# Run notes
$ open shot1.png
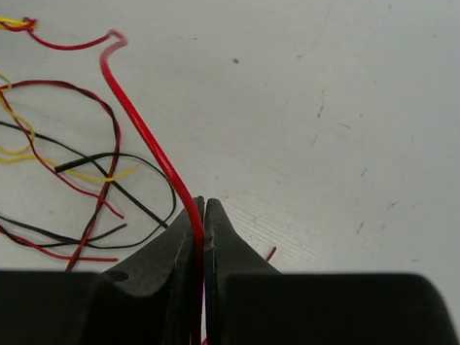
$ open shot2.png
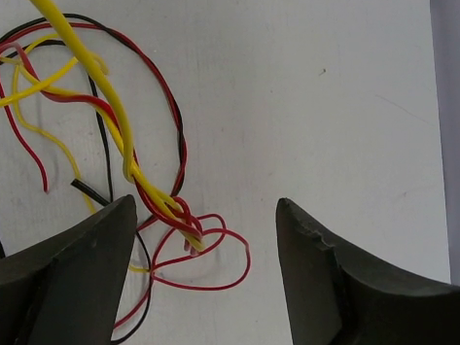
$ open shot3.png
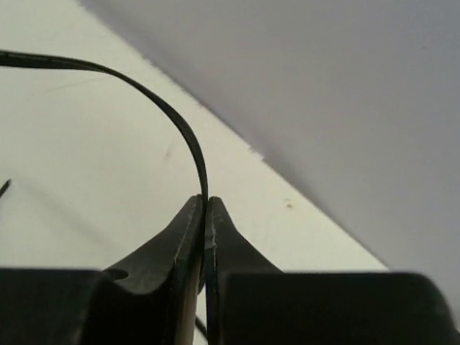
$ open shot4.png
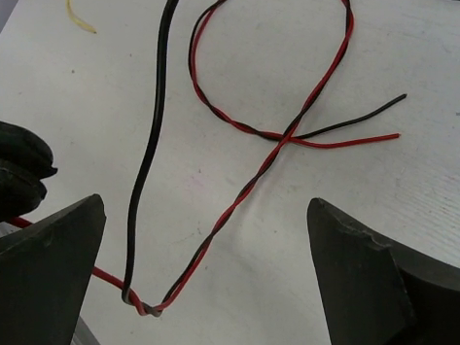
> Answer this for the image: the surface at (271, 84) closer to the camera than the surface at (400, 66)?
no
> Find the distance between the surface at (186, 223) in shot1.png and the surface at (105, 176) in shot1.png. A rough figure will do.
Measured in 3D, the distance from the surface at (186, 223) in shot1.png to the surface at (105, 176) in shot1.png is 32 centimeters.
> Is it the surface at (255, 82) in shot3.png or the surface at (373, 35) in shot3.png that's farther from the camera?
Comparing the surface at (373, 35) in shot3.png and the surface at (255, 82) in shot3.png, the more distant object is the surface at (255, 82) in shot3.png.
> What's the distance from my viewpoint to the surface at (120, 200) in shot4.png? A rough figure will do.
In camera coordinates, the surface at (120, 200) in shot4.png has a depth of 41 centimeters.
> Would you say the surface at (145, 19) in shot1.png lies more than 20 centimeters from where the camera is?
yes
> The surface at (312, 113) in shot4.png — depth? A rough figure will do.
The camera sees the surface at (312, 113) in shot4.png at a depth of 32 centimeters.
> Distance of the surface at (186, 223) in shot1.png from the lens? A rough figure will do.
The camera depth at the surface at (186, 223) in shot1.png is 11 centimeters.
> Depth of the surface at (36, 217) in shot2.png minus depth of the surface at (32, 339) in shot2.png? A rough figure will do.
Measured from the camera, the surface at (36, 217) in shot2.png sits behind the surface at (32, 339) in shot2.png by 23 centimeters.
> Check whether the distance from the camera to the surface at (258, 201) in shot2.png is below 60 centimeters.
yes
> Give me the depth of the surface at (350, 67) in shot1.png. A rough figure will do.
The surface at (350, 67) in shot1.png has a depth from the camera of 44 centimeters.
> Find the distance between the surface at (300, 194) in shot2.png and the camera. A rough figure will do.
The range from the camera to the surface at (300, 194) in shot2.png is 39 centimeters.
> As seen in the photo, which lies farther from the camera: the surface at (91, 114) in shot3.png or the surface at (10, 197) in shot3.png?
Of the surface at (91, 114) in shot3.png and the surface at (10, 197) in shot3.png, the one sitting further away is the surface at (91, 114) in shot3.png.
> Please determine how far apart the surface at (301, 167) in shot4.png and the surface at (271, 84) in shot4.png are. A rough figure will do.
The distance of the surface at (301, 167) in shot4.png from the surface at (271, 84) in shot4.png is about 8 centimeters.
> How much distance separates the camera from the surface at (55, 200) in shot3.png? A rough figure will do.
In camera coordinates, the surface at (55, 200) in shot3.png has a depth of 29 centimeters.
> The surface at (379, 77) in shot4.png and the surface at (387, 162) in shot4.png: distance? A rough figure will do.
In the real scene, the surface at (379, 77) in shot4.png and the surface at (387, 162) in shot4.png are separated by 7 centimeters, point to point.
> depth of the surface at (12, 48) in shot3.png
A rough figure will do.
Measured from the camera, the surface at (12, 48) in shot3.png is 33 centimeters away.
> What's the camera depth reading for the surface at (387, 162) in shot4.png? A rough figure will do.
The distance from the camera to the surface at (387, 162) in shot4.png is 28 centimeters.
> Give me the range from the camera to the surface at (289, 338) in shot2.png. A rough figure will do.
The estimated depth of the surface at (289, 338) in shot2.png from the camera is 38 centimeters.
